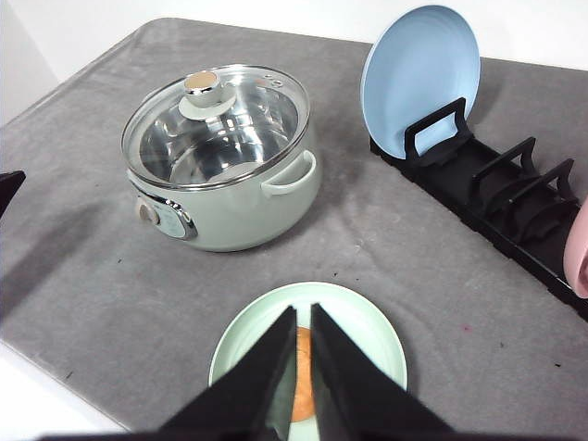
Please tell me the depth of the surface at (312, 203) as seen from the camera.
Somewhere near 23.6 in.
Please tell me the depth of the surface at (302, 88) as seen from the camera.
Somewhere near 21.2 in.
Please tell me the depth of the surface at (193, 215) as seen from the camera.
Somewhere near 19.1 in.
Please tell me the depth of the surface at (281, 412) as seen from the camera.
Somewhere near 3.4 in.
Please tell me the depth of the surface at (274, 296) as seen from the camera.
Somewhere near 19.2 in.
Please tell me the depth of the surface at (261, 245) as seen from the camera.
Somewhere near 22.3 in.
